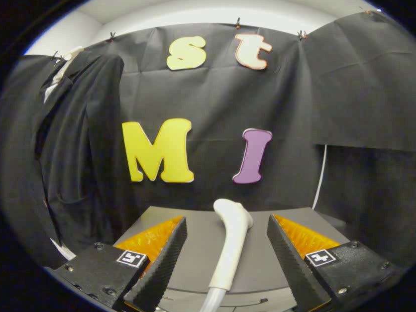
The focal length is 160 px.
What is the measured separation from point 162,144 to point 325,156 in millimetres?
740

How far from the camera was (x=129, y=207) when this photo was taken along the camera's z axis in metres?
0.347

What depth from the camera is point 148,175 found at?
69.8cm

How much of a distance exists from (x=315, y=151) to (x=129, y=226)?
0.770 metres

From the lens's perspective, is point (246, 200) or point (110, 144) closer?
point (110, 144)

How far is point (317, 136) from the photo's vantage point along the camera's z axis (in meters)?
0.566

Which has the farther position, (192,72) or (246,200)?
(246,200)

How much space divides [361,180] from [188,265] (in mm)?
635

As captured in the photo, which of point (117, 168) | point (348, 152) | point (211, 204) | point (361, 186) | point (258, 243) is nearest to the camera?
point (258, 243)

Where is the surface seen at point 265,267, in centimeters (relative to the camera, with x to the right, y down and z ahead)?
(8.8, 21.8, 19.2)

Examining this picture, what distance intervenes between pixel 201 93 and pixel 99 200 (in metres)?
0.618

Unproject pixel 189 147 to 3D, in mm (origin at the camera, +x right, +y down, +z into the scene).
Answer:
(-77, -39, 692)

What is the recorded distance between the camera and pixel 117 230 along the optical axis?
29.9 cm

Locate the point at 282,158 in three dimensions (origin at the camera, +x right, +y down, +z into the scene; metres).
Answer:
(0.357, 0.017, 0.715)

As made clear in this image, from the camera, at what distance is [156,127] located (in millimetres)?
674

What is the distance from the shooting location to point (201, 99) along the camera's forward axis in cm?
67.2

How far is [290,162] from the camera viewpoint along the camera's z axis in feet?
2.261

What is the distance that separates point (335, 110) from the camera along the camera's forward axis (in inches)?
17.60

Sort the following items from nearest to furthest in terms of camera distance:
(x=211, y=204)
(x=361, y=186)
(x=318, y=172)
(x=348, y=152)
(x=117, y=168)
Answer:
(x=117, y=168) → (x=361, y=186) → (x=348, y=152) → (x=318, y=172) → (x=211, y=204)

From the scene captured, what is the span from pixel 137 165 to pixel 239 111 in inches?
21.33

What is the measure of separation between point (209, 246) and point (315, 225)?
261 mm

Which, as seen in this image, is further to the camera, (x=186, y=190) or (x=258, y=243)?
(x=186, y=190)

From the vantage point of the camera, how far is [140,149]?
67.8 cm
